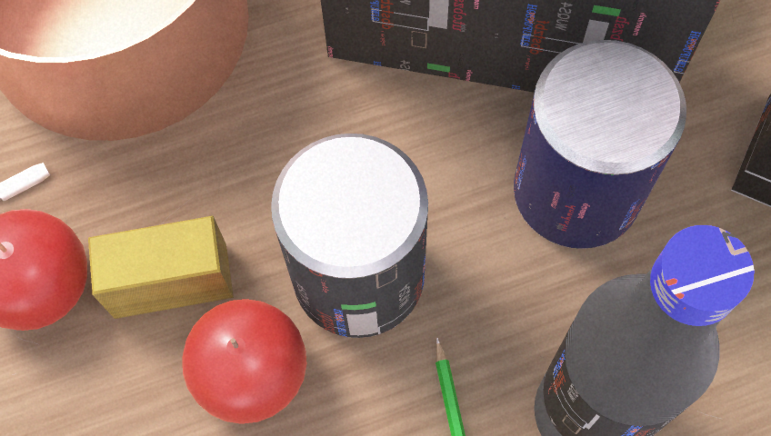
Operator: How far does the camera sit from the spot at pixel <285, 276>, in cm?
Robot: 58.3 cm
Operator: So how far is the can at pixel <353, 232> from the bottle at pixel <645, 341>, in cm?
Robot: 15.1 cm
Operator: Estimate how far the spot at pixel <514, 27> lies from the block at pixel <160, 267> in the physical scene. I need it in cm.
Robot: 23.1 cm
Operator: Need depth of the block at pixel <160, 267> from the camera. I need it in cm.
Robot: 53.7 cm
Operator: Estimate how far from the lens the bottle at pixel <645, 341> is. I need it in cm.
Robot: 37.8 cm
